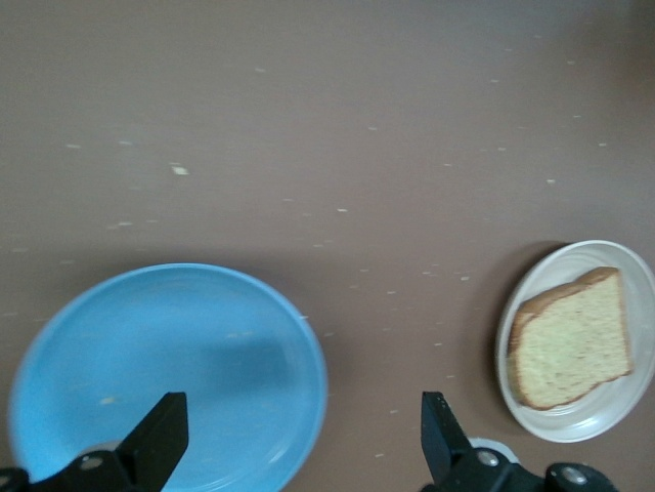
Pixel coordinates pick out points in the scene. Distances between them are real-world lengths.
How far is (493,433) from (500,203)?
0.730 ft

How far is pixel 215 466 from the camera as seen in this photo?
0.300 metres

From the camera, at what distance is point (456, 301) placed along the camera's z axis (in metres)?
0.357

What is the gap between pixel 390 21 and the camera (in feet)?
1.021

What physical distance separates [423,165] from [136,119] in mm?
221

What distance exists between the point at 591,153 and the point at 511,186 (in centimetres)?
9.8

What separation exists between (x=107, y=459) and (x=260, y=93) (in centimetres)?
25.2

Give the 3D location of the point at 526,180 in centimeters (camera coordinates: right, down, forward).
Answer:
(18.1, -6.4, 36.4)

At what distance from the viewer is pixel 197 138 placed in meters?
0.281

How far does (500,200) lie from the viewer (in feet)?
1.176

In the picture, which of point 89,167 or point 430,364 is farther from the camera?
point 430,364

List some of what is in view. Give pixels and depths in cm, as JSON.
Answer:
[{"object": "beige plate", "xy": [640, 318], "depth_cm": 40.7}, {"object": "blue plate", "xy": [154, 358], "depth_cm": 28.0}]

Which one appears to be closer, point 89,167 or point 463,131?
point 89,167

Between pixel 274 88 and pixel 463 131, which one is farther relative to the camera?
pixel 463 131

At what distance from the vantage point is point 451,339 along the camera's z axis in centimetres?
36.0

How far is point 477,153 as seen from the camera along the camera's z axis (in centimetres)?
34.6

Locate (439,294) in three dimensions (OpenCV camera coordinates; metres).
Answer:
(0.096, 0.039, 0.351)

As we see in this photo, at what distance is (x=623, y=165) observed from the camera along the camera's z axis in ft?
1.295
